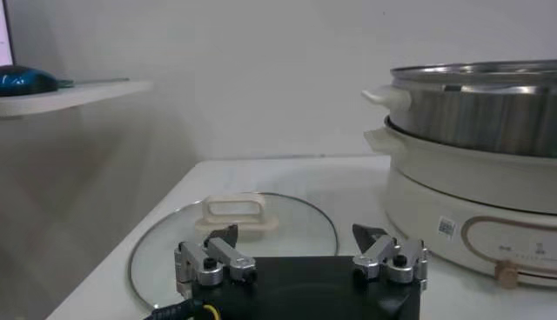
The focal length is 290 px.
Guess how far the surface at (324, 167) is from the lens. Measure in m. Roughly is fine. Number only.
0.66
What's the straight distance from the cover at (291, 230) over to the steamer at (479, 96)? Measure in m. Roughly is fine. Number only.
0.28
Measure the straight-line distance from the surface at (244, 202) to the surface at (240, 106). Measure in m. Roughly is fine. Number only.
0.38
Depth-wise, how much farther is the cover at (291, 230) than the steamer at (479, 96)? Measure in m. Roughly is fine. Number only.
0.16
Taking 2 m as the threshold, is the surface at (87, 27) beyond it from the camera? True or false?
false
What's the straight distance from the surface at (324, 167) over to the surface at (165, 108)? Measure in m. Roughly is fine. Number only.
0.42
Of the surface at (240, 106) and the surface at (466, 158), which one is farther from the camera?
surface at (240, 106)
